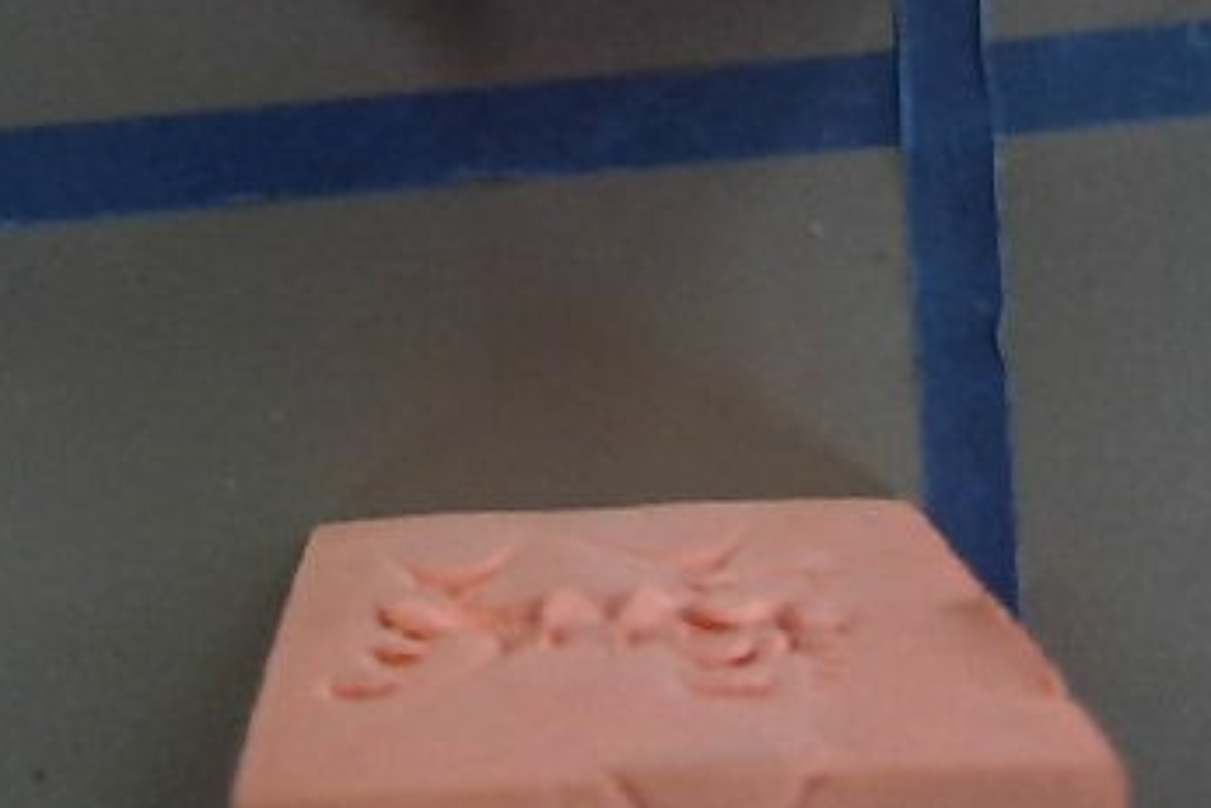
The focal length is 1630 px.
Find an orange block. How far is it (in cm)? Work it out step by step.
Location: (670, 746)
Endpoints: (246, 746), (1107, 746)
Span in the image = 1107 − 246 = 861 px
Physical span ≈ 6.1 cm
Depth = focal length × physical span ÷ span in the image = 1630 × 6.1 ÷ 861 = 11.5 cm
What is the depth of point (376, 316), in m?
0.164
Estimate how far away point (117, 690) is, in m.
0.167
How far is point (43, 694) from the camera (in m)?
0.166
